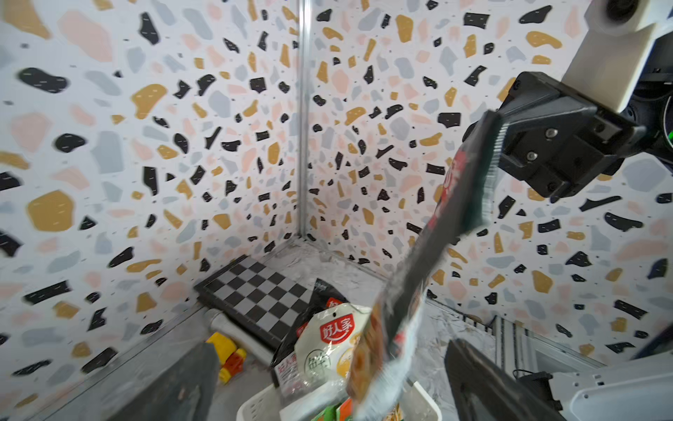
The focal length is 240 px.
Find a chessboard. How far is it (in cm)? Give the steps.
Pixel: (263, 300)
Edges: (233, 321), (269, 268)
Size in pixels = sqrt((269 - 233)^2 + (321 - 268)^2) = 64 px
Actual size: about 17.4 cm
Depth = focal length * actual size / size in pixels = 240 * 17.4 / 64 = 65.2 cm
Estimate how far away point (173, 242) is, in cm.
56.9
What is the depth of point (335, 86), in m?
0.72
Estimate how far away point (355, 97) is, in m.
0.71
